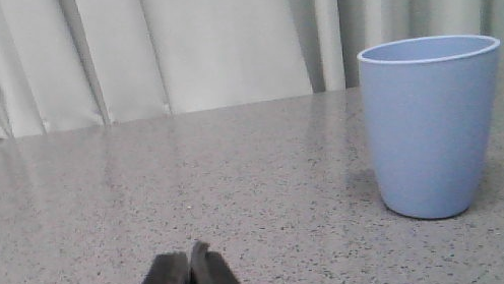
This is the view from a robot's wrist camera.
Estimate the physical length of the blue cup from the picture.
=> It's 12.2 cm long.
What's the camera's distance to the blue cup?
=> About 28.2 cm from the camera.
